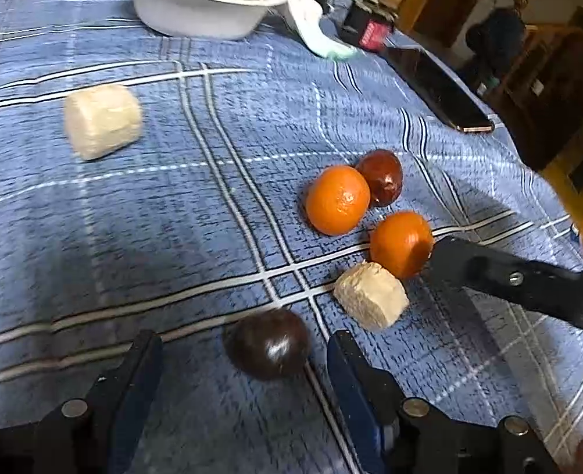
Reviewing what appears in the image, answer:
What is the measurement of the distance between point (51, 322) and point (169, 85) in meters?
0.160

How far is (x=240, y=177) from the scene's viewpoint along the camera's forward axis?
0.617ft

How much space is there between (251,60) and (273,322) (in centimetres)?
22.1

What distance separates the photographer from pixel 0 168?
0.132m

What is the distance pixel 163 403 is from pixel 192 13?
0.861ft

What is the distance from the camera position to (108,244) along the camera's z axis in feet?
0.445

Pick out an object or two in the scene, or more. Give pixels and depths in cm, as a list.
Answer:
- dark plum (267, 344): 11.9 cm
- blue-checked worktop (14, 260): 11.4 cm

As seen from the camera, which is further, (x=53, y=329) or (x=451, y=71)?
(x=451, y=71)

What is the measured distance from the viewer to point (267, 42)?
290 mm

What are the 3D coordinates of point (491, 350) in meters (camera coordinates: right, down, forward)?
(0.120, 0.065, 0.180)

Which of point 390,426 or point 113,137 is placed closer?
point 390,426

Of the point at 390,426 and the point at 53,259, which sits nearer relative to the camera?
the point at 390,426

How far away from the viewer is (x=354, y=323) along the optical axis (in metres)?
0.159

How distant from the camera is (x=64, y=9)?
24.8cm

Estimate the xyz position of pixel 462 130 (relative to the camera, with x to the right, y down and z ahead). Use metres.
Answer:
(0.183, -0.110, 0.334)

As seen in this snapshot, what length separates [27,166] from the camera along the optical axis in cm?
14.0

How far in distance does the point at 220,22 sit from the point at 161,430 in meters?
0.277

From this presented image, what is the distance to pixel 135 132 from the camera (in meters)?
0.160
